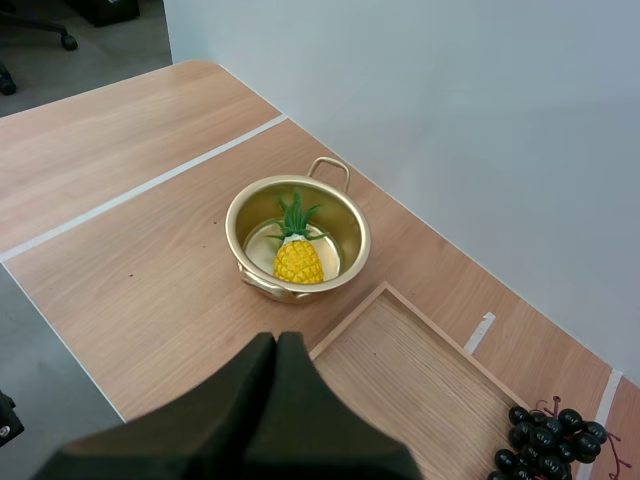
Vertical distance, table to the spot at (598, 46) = 0.296 metres
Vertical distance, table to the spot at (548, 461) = 0.070 metres
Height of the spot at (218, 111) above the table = 0.000 metres
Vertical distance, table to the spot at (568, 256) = 0.100 metres
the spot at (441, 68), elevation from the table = 0.207 metres
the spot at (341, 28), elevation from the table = 0.184 metres
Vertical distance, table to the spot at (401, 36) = 0.215 metres
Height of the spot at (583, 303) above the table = 0.056 metres
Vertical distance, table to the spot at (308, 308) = 0.000 metres
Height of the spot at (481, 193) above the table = 0.100 metres
